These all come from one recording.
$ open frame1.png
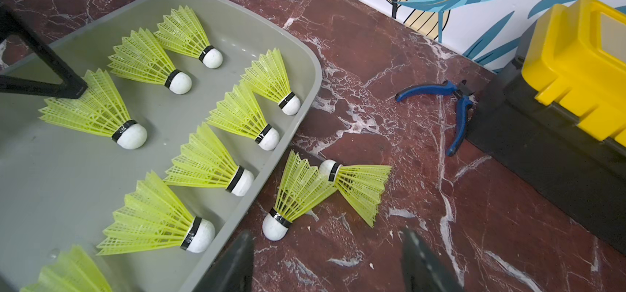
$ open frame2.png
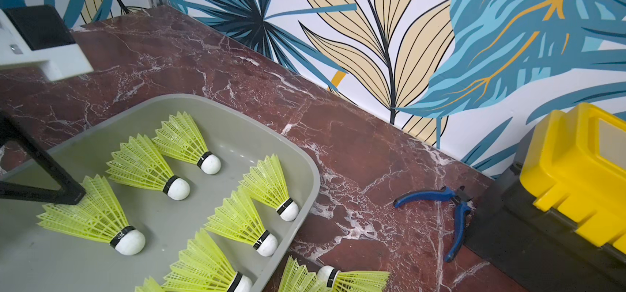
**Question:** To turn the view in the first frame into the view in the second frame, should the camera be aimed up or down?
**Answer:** Up

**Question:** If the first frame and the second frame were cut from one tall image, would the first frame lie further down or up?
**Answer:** Down

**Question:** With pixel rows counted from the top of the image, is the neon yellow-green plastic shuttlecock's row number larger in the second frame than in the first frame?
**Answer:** Yes

